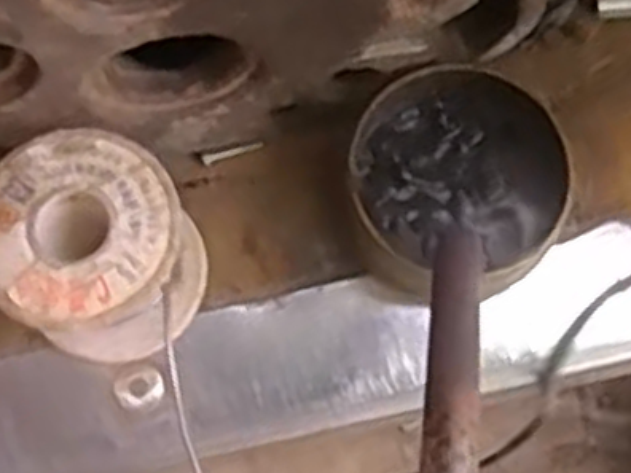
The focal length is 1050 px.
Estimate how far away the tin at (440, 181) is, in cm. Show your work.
Edge pixels: (425, 68), (425, 302)
Actual size ≈ 7.0 cm
Apparent size = 302 - 68 = 234 px
Distance = focal length · actual size / apparent size = 1050 · 7.0 / 234 = 31.4 cm
